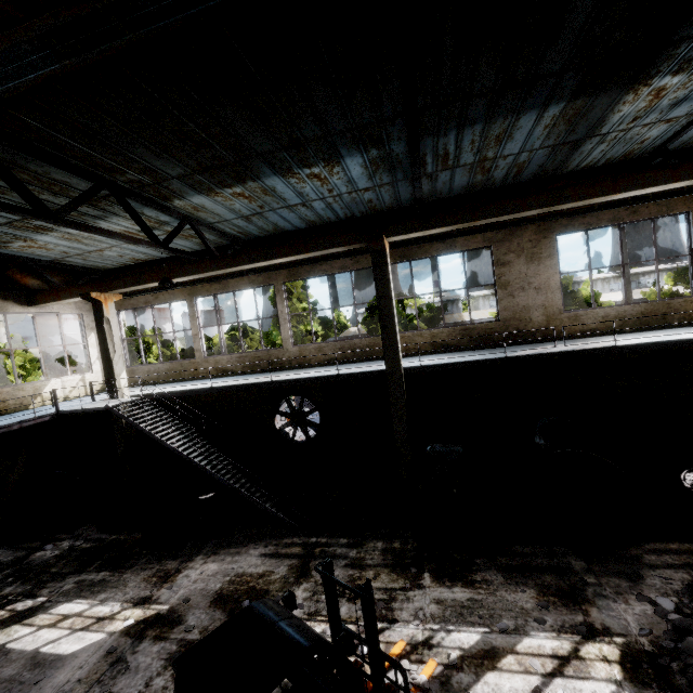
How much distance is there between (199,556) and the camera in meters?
9.19

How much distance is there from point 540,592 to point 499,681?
81.2 inches

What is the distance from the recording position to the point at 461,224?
9.32 m

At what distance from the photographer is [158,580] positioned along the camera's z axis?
8.41 metres

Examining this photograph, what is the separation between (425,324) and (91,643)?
24191 mm

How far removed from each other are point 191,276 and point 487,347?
409 inches

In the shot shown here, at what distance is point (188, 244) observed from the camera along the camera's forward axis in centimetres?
1357

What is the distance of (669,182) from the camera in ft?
26.7

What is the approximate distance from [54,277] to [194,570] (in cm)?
1270

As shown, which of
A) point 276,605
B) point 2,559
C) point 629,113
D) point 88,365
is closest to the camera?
point 276,605

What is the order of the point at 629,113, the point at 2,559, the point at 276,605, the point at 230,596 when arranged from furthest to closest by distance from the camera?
1. the point at 2,559
2. the point at 629,113
3. the point at 230,596
4. the point at 276,605

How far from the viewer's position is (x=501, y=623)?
603 centimetres

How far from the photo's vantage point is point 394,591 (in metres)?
7.09

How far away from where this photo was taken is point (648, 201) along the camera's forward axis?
35.3 ft

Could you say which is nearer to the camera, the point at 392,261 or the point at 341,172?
the point at 341,172

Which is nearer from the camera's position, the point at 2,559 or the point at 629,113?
the point at 629,113

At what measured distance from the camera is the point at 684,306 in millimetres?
10836

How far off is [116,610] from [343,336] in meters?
28.9

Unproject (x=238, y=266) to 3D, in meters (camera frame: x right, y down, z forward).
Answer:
(-3.37, -2.49, 10.84)

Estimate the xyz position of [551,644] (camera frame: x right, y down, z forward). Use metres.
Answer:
(3.30, 4.79, 5.57)

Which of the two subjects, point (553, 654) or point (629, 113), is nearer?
point (553, 654)

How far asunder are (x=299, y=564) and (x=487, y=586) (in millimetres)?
4214

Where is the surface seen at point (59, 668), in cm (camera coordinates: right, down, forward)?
(-527, 590, 635)
